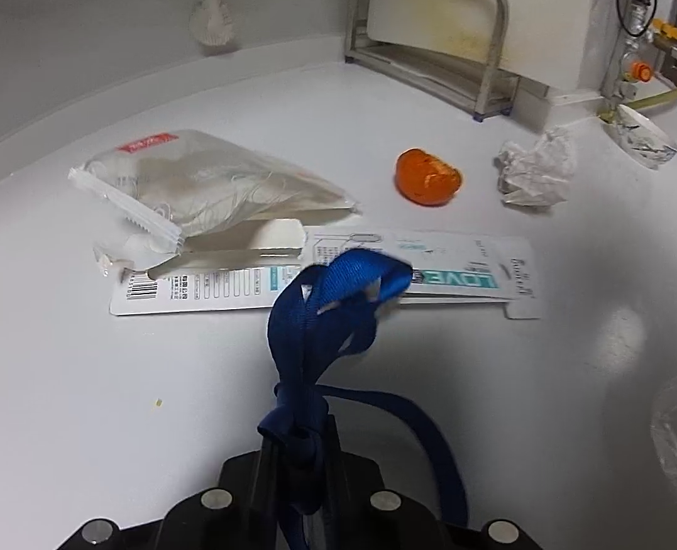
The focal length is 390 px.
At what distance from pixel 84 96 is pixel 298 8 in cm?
27.1

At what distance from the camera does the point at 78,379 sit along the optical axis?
0.489ft

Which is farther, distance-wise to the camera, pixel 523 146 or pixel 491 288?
pixel 523 146

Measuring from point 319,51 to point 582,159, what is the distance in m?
0.355

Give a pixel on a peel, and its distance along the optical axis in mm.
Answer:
(427,176), 242 mm

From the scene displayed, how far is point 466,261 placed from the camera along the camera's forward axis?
0.641 ft

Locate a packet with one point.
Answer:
(212, 191)

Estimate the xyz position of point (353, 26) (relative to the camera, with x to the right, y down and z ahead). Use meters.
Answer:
(0.029, -0.339, 0.445)

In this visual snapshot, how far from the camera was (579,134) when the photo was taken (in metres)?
0.442

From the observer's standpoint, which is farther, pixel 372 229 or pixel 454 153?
pixel 454 153

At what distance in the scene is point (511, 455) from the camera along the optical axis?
5.81 inches

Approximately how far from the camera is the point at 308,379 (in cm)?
11.4

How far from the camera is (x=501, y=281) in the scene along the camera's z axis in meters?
0.189

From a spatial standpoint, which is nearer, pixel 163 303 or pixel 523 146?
pixel 163 303

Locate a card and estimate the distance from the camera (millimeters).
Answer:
(457,279), 185 millimeters

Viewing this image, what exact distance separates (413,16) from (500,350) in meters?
0.403

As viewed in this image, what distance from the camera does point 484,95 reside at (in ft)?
1.203

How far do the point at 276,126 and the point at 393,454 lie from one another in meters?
0.286

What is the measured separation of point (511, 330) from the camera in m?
0.196

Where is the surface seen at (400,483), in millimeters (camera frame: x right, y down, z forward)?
(26, 82, 136)
